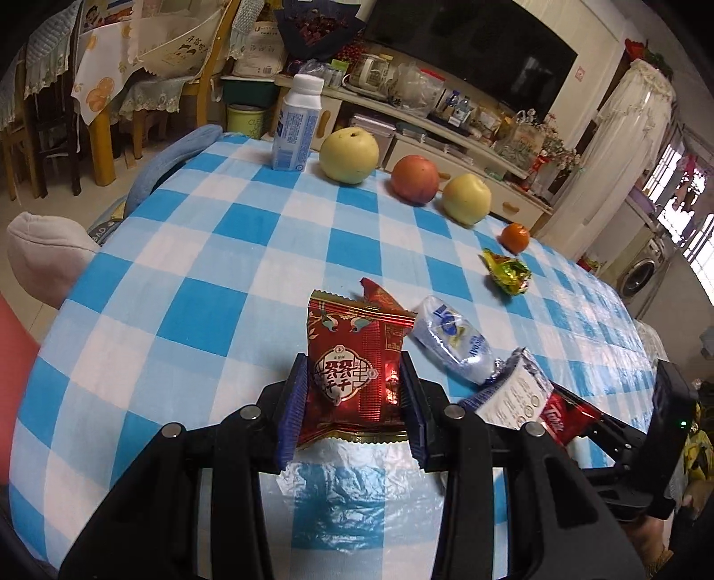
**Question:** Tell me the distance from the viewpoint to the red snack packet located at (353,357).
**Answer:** About 111 millimeters

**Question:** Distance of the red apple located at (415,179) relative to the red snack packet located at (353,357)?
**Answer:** About 319 millimeters

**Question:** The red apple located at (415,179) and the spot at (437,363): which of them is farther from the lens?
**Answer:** The red apple located at (415,179)

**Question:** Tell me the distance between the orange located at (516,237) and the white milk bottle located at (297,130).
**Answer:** About 373 millimeters

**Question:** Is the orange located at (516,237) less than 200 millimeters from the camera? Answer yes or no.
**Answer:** No

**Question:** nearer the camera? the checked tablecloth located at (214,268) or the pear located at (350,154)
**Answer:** The checked tablecloth

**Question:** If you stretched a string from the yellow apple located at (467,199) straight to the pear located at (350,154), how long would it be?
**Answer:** About 182 millimeters

